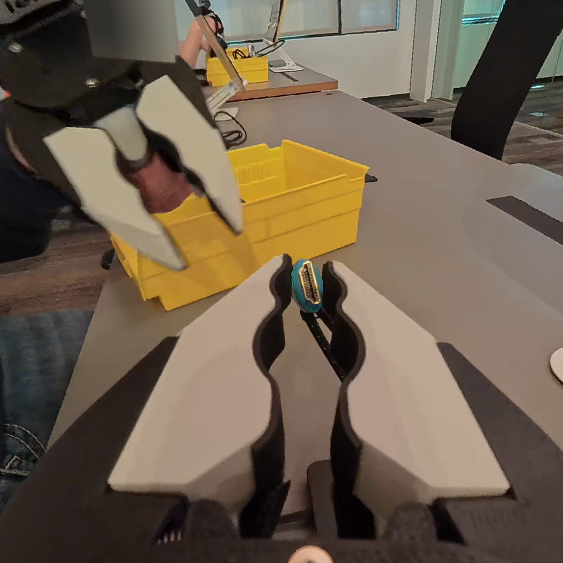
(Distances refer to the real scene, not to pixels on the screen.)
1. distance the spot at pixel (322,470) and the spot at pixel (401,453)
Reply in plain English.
The direct distance between the spot at pixel (322,470) and the spot at pixel (401,453) works out to 21.0 cm.
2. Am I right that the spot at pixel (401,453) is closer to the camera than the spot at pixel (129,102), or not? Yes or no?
yes
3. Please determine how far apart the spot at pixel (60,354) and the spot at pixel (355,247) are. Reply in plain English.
The vector from the spot at pixel (60,354) to the spot at pixel (355,247) has a length of 37.0 cm.
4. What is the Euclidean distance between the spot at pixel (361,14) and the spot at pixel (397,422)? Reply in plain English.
A straight line from the spot at pixel (361,14) to the spot at pixel (397,422) would be 567.1 cm long.
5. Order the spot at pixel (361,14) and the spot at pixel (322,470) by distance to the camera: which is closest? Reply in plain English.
Between the spot at pixel (361,14) and the spot at pixel (322,470), the one that comes first in depth is the spot at pixel (322,470).
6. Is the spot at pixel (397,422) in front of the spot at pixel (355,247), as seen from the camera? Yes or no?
yes
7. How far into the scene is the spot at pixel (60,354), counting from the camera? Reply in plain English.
The spot at pixel (60,354) sits 42.4 cm from the camera.
